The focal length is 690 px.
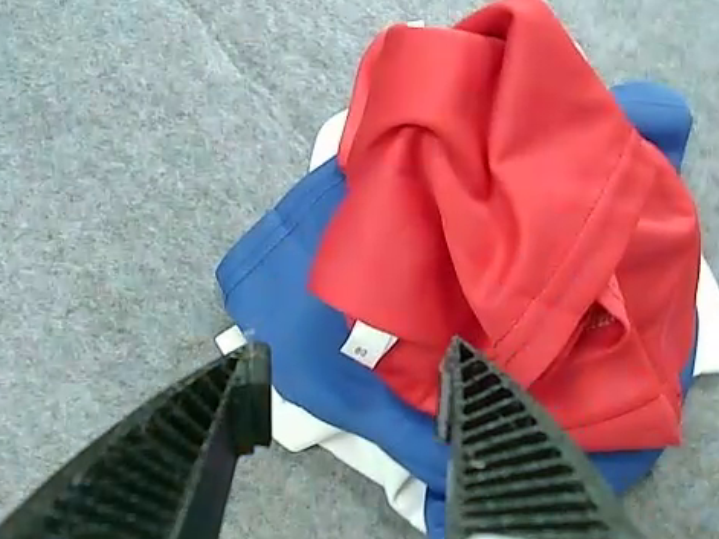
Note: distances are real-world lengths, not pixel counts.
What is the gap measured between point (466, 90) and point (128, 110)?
0.195 meters

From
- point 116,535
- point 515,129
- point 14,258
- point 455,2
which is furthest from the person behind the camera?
point 455,2

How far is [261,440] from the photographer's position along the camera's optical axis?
0.411 ft

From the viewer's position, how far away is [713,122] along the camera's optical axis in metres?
0.379

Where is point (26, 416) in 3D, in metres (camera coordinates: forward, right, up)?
(0.316, -0.155, -0.068)

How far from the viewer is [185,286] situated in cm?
33.5

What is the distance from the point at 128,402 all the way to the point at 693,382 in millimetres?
266

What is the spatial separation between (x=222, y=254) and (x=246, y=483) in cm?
10.8

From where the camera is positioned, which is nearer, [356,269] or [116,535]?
[116,535]

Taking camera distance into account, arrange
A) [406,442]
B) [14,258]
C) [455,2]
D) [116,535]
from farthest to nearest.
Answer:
[455,2] → [14,258] → [406,442] → [116,535]

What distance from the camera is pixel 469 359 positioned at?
0.130 m

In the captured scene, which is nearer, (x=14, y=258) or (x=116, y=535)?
(x=116, y=535)

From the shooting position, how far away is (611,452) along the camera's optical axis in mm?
310

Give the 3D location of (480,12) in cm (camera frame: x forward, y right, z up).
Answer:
(24.1, 4.1, 8.8)

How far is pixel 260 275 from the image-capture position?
12.37 inches

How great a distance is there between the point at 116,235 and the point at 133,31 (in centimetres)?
11.4

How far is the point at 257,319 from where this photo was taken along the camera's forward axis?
1.007ft

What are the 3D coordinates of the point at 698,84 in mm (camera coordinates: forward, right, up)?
(383, 178, 98)

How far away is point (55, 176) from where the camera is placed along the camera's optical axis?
0.340 metres

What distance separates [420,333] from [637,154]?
9.7 cm

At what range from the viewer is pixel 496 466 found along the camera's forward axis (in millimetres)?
99

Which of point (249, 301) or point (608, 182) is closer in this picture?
point (608, 182)

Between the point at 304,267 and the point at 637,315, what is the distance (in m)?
0.140
